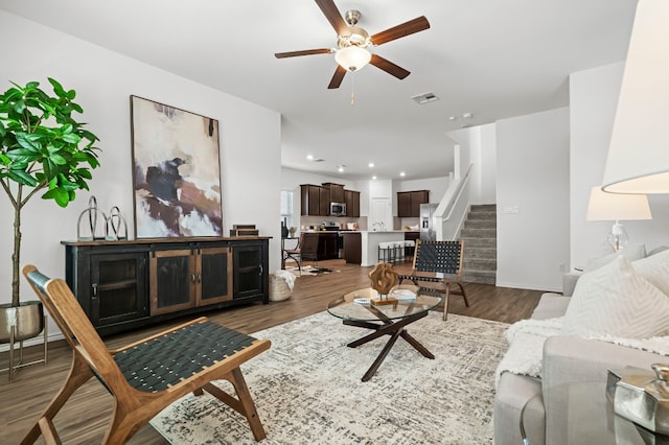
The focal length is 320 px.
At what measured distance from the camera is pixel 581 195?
3730 millimetres

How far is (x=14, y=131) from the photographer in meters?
2.16

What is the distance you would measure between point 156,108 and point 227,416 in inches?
126

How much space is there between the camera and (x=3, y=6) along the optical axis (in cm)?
256

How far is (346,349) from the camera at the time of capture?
2.55 meters

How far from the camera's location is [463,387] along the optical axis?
6.38 feet

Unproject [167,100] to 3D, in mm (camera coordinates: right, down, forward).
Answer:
(-1887, -1378, 3627)

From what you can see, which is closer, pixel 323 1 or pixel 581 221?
pixel 323 1

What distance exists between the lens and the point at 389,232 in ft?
29.6

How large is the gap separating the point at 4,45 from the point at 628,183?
4047 mm

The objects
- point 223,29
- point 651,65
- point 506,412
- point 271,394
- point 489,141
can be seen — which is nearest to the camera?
point 651,65

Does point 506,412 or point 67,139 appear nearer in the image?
point 506,412

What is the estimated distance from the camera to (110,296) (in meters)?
2.82

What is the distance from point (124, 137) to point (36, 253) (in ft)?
4.32

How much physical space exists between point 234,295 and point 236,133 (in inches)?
84.3

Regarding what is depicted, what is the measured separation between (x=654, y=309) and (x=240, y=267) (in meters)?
3.55

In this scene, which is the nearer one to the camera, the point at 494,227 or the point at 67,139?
the point at 67,139

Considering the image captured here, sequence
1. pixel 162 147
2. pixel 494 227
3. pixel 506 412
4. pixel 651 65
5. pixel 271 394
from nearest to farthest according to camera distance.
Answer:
pixel 651 65 → pixel 506 412 → pixel 271 394 → pixel 162 147 → pixel 494 227

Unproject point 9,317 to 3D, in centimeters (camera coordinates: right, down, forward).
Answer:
(-215, 63, 213)

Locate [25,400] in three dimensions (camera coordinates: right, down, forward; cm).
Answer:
(-180, 104, 187)

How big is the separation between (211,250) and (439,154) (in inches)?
242

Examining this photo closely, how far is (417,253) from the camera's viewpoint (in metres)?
4.27

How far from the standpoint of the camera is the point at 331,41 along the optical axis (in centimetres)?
298
